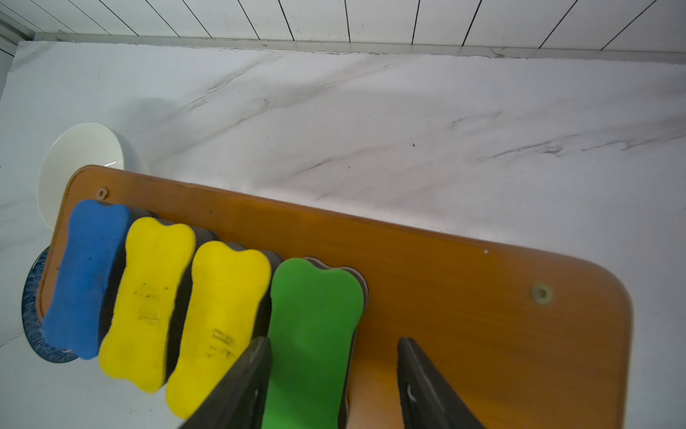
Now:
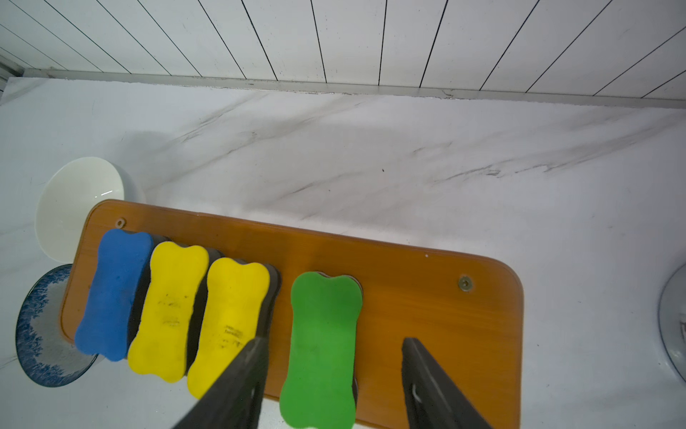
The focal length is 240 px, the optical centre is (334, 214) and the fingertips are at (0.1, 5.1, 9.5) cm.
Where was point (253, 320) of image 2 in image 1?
[248, 325]
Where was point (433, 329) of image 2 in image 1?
[486, 350]
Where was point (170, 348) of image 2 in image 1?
[147, 350]
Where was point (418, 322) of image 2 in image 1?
[467, 339]
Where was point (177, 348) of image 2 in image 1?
[155, 352]
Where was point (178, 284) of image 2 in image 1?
[157, 272]
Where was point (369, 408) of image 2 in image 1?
out of view
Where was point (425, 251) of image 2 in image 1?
[484, 245]
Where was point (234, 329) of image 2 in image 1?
[224, 335]
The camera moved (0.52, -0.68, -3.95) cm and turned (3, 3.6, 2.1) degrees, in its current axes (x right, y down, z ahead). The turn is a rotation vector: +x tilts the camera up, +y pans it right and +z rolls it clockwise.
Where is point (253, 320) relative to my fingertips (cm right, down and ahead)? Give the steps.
Same point in image 1: (248, 325)
Lens distortion: small
With the camera's turn undone = (248, 325) rotated by (-3, -3.6, -2.1) degrees = (233, 347)
Parallax in y = 347 - 320 = 27 px
Pixels from centre = 347 - 214 = 133 px
Depth = (focal length · move down - pixels from centre · move ahead) / parallax = (240 · (-0.68) - 133 · (-3.95)) / 27 = (-163.2 - (-525.35)) / 27 = 362.15 / 27 = 13.4 cm
Right of the camera ≈ -4.5 cm
Down from the camera ≈ 5.5 cm
From the fingertips = (right, down, depth) - fingertips = (-4.5, 5.5, 13.4) - (0.1, 5.1, 9.5) = (-4.6, 0.4, 3.9) cm
Is that point where the fingertips would close? no
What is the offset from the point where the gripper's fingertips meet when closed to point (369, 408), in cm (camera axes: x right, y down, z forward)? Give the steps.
Same point in image 1: out of view, so can't triangulate
Estimated depth ≈ 12.7 cm
Right of the camera ≈ 1.9 cm
Down from the camera ≈ 9.5 cm
From the fingertips = (right, down, depth) - fingertips = (1.9, 9.5, 12.7) - (0.1, 5.1, 9.5) = (1.8, 4.4, 3.2) cm
Is that point where the fingertips would close? no
